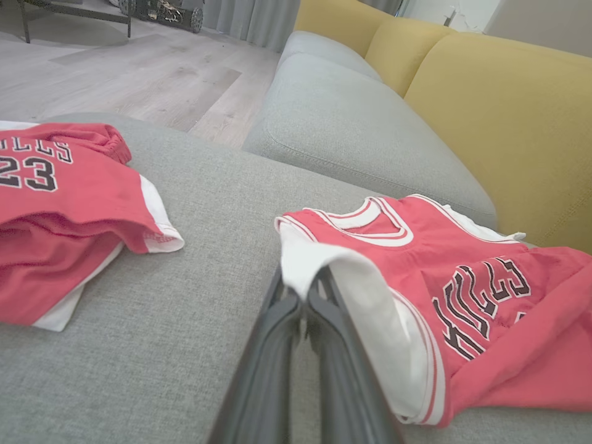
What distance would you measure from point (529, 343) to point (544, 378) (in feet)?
0.096

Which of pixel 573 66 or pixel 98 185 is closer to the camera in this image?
pixel 98 185

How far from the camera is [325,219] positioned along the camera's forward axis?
0.881 feet

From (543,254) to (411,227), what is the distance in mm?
137

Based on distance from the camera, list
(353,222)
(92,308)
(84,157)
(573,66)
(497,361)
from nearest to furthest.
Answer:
(92,308) < (497,361) < (84,157) < (353,222) < (573,66)

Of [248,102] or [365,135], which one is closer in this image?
[365,135]

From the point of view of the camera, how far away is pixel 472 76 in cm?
97.1

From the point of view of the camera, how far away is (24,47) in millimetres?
1365

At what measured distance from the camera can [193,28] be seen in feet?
9.090

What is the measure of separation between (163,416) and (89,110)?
128.2cm

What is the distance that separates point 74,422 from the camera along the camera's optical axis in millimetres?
125

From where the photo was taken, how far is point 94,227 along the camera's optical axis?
0.170 m

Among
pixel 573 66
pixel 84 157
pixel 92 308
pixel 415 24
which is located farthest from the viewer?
pixel 415 24

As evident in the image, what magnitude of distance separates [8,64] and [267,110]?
1270 millimetres

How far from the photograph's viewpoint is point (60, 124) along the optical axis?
263 mm

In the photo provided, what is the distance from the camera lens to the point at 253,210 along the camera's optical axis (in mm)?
279

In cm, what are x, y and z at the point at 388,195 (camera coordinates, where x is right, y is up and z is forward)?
(17.8, 5.1, 57.6)

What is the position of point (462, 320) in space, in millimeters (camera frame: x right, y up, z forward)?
(133, -79, 232)

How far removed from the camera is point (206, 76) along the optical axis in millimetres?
1838

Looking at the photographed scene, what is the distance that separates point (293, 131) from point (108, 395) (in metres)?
0.518

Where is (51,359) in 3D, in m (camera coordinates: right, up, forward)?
(-0.119, -0.067, 0.141)

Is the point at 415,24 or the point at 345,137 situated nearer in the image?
the point at 345,137

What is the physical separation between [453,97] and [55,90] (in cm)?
146.7
